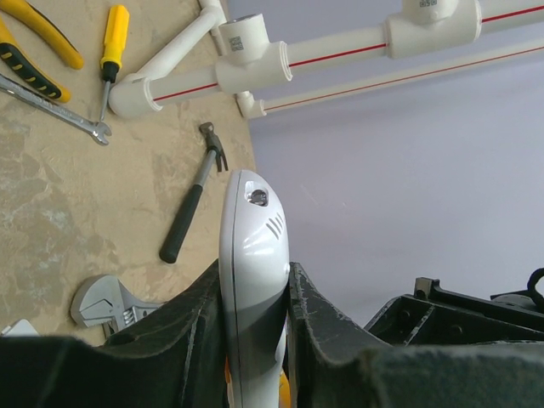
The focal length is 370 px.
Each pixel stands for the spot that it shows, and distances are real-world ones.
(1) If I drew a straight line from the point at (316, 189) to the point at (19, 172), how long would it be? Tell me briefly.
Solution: Roughly 623 millimeters.
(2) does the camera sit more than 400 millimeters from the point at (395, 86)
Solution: Yes
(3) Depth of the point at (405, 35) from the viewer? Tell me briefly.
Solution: The camera is 271 millimeters from the point at (405, 35).
